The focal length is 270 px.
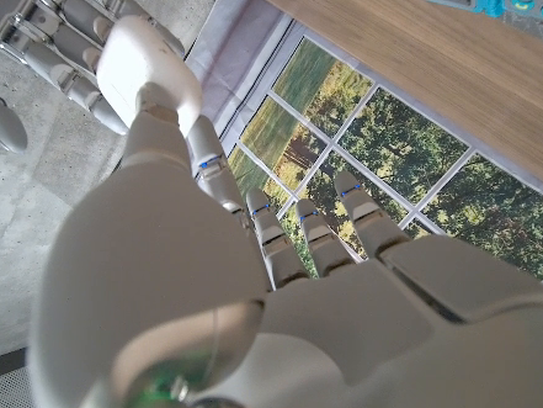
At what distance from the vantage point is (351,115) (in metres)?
0.557

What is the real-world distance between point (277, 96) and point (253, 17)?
196mm

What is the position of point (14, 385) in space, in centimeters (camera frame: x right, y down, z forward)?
(-101.5, 65.6, 102.3)

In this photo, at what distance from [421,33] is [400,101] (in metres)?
0.186

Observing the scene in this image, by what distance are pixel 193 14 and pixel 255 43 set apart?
0.235m

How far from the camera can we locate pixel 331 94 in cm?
57.7

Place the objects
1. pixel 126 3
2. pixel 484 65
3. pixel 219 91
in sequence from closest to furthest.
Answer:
pixel 126 3 < pixel 484 65 < pixel 219 91

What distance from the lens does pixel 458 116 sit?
1.445 ft

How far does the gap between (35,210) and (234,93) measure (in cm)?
68.5

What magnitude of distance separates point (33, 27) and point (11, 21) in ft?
0.037

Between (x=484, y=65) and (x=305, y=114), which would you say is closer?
(x=484, y=65)

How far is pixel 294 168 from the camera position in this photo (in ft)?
1.996

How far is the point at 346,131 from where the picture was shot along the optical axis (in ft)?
1.839

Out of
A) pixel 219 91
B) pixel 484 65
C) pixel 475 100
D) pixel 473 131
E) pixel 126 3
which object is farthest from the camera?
pixel 219 91

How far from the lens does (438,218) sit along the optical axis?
1.598 feet

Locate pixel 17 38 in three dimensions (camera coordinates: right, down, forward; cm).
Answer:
(-17.2, -10.2, 18.3)

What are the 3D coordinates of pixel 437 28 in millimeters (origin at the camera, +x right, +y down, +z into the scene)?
(183, -177, 315)

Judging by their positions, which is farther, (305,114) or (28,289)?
(28,289)

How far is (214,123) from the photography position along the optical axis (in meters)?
0.704

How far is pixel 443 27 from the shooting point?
1.014ft

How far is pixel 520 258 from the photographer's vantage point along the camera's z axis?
43.7 centimetres

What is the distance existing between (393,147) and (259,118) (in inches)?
11.75

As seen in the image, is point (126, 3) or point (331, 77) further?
point (331, 77)
